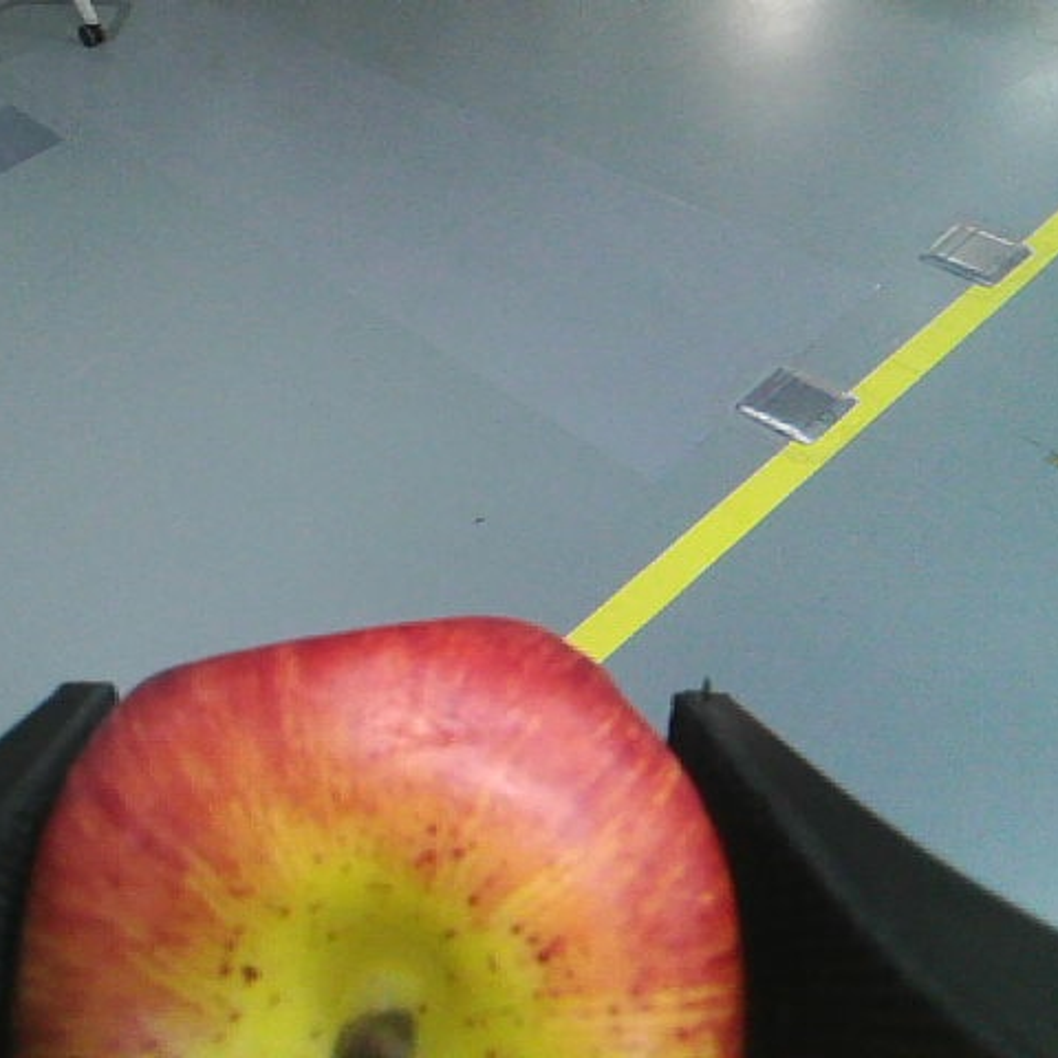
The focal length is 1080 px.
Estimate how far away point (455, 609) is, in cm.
136.6
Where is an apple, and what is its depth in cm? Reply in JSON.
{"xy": [408, 838], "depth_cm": 8.6}
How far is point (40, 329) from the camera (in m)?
1.871
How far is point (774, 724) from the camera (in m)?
1.198
